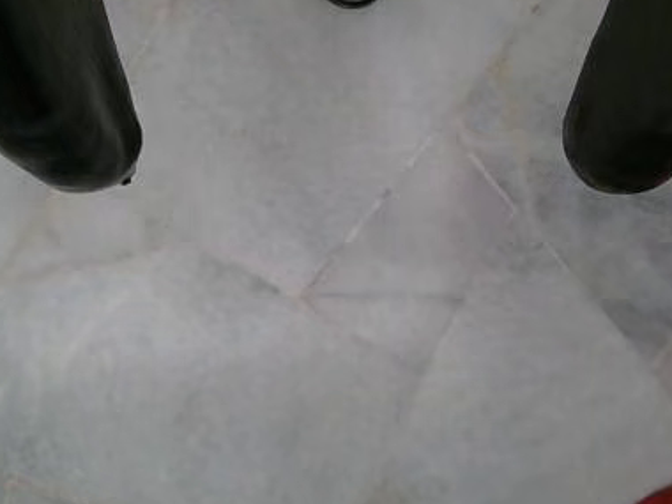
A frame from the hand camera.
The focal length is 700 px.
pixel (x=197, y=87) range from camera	614 mm
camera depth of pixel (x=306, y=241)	650 mm
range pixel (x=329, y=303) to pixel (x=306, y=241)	63 mm
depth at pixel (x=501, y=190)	650 mm
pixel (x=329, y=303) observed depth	664 mm
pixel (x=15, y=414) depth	670 mm
